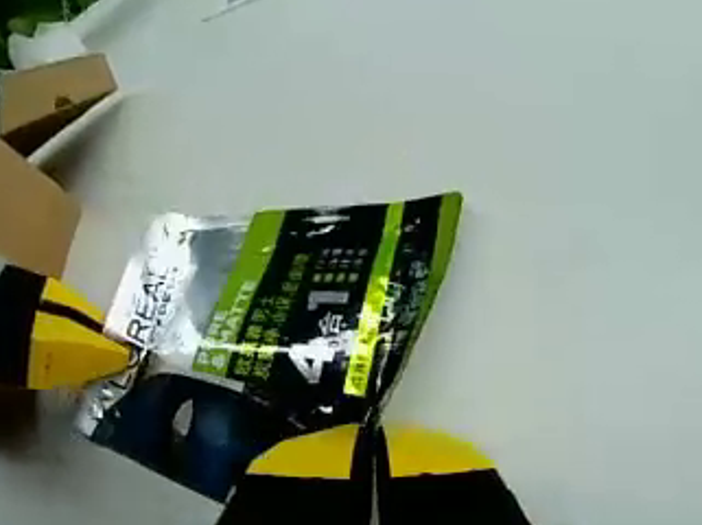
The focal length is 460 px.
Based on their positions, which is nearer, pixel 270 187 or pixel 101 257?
pixel 270 187

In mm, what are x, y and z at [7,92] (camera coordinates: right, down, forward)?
(-237, -109, 234)

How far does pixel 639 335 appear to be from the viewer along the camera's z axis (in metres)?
0.11

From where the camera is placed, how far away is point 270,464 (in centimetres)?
9.1

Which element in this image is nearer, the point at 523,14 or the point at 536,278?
the point at 536,278

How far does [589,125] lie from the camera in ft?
0.48

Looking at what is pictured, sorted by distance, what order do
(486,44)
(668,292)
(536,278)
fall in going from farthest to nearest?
(486,44), (536,278), (668,292)

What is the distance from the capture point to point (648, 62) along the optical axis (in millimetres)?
147

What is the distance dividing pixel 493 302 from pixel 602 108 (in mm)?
88

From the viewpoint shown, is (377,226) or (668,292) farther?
(377,226)

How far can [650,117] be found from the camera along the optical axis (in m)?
0.14

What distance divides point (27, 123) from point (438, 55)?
0.28 m

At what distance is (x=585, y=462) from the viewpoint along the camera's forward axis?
0.331 feet

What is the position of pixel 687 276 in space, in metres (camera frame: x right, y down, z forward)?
(0.098, 0.006, 0.109)

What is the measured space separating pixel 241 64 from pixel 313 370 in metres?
0.23

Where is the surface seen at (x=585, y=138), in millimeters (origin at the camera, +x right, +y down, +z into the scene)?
(84, -43, 146)

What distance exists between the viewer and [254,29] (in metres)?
0.32

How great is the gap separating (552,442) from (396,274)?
7.2 centimetres

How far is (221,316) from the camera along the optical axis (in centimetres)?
17.5

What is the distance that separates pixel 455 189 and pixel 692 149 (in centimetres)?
8.9

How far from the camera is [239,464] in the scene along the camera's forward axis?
142 mm

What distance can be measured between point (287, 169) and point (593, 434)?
0.17 meters

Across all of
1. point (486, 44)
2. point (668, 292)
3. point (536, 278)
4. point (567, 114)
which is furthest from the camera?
point (486, 44)
